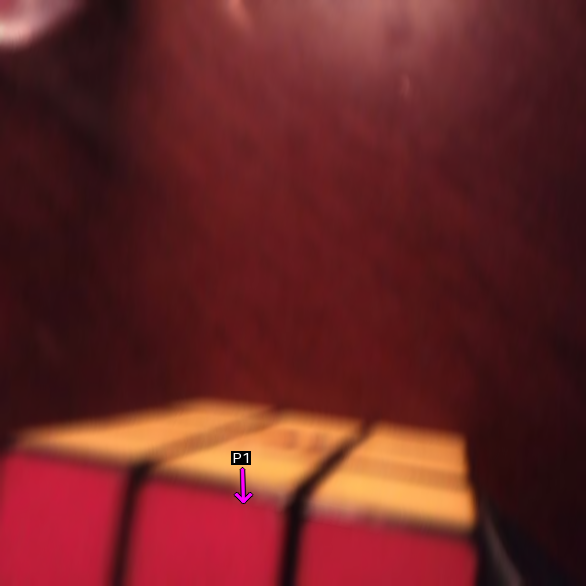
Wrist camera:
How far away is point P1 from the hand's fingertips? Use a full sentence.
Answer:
The straight-line distance between the gripper tips and point P1 is 3.9 centimetres.
